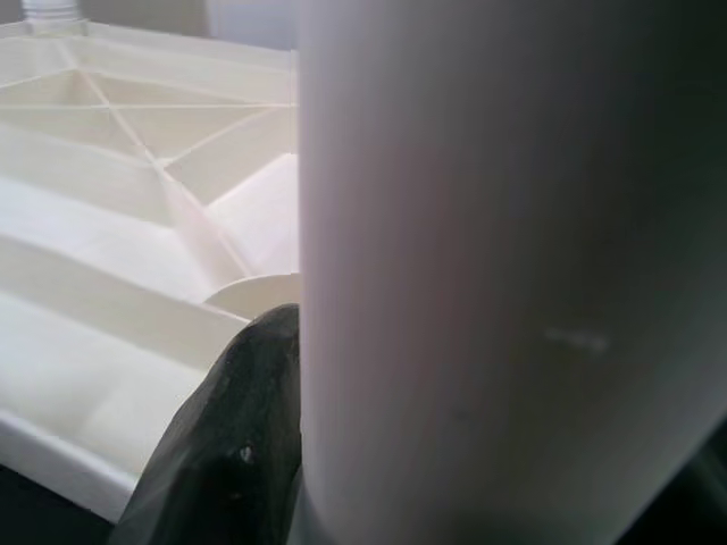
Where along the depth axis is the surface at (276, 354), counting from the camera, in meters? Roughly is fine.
0.07

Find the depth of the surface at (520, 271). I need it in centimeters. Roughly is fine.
5

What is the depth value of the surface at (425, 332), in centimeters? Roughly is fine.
6

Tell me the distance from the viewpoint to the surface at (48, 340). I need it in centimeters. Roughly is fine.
13

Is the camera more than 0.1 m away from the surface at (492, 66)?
Nope

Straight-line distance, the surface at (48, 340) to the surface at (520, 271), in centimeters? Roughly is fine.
13

